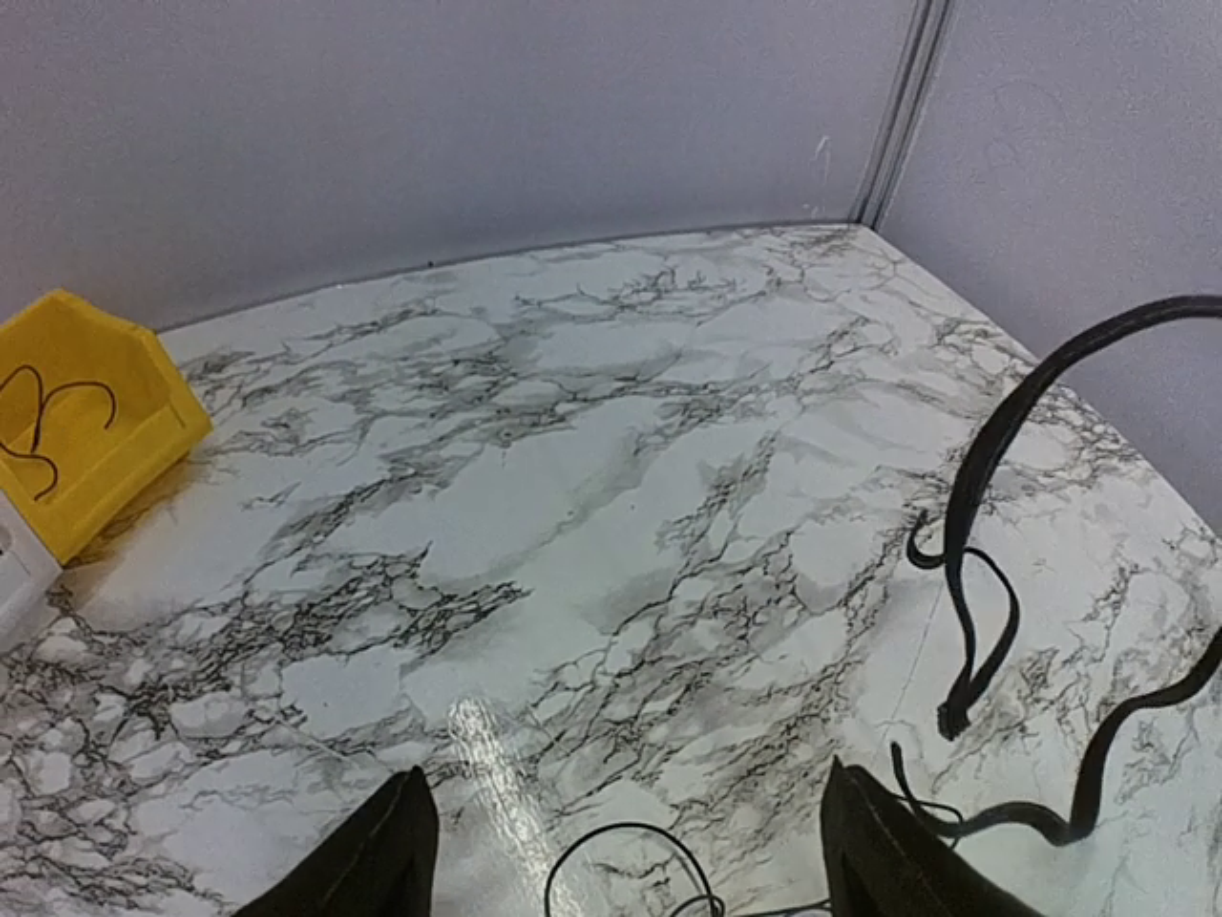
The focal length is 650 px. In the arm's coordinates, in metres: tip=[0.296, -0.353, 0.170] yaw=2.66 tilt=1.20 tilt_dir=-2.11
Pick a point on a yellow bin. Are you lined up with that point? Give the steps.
Yellow bin: pixel (155, 409)
Going straight down, the gripper lands at: (566, 902)
Offset right in the picture ~ -0.265 m
Offset up in the picture ~ 0.222 m
Picture right, in the arm's axes = (cos(yaw), sin(yaw)) = (cos(2.66), sin(2.66)) = (-0.886, 0.463)
Picture up, in the arm's axes = (-sin(yaw), cos(yaw)) = (-0.463, -0.886)
Move = offset right * picture right + offset up * picture up = -0.265 * (-0.886, 0.463) + 0.222 * (-0.463, -0.886) = (0.132, -0.319) m
New position = tip + move = (0.296, -0.353) + (0.132, -0.319) = (0.428, -0.672) m
Distance to move = sqrt(0.132**2 + (-0.319)**2) = 0.345 m
Lined up (within 0.02 m)? 0.345 >= 0.02, so no
